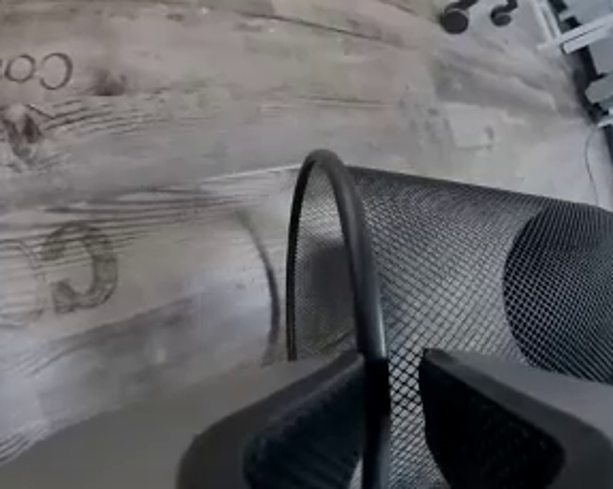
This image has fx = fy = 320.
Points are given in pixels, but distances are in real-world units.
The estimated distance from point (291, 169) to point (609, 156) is 303 cm.
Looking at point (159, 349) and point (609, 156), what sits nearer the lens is point (159, 349).
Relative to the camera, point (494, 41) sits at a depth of 72 cm.
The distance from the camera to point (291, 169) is 36 cm.
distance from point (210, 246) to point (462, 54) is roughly 68 cm
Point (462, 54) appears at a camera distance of 59 cm.
